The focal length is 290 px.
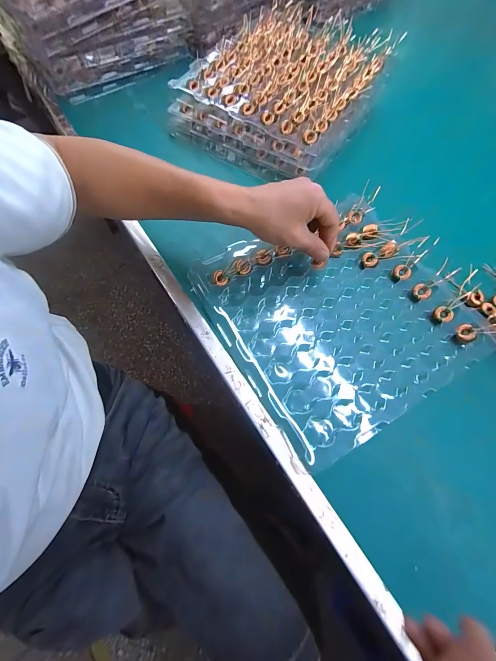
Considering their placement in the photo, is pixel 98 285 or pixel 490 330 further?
pixel 98 285

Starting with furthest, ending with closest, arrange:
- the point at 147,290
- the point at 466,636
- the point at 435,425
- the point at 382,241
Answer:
the point at 147,290 → the point at 382,241 → the point at 435,425 → the point at 466,636

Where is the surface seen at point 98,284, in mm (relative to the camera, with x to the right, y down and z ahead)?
(-617, -191, 1194)

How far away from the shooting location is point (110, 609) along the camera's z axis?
0.35 metres

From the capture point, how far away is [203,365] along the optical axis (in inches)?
41.85

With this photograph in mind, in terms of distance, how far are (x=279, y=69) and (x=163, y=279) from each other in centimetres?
41.6

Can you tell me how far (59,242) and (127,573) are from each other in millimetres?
1269

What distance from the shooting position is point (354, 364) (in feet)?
1.14

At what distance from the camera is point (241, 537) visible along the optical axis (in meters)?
0.35

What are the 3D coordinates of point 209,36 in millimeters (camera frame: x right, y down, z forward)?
(-81, -621, 603)

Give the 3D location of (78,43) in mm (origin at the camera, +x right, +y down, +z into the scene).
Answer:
(-298, -507, 502)

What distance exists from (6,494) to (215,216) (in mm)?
312

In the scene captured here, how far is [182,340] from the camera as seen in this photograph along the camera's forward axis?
1.10m

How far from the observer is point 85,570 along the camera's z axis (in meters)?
0.36

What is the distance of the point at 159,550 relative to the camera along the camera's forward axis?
34.9cm

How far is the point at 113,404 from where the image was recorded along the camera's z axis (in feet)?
1.36

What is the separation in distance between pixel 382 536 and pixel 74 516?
0.32m

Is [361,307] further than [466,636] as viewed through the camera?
Yes

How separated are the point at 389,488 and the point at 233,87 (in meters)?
0.61

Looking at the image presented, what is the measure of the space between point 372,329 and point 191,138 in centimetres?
44.8

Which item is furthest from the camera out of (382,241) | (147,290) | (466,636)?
(147,290)

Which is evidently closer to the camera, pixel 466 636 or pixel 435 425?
pixel 466 636

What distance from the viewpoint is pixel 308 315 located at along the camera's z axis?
1.233 ft
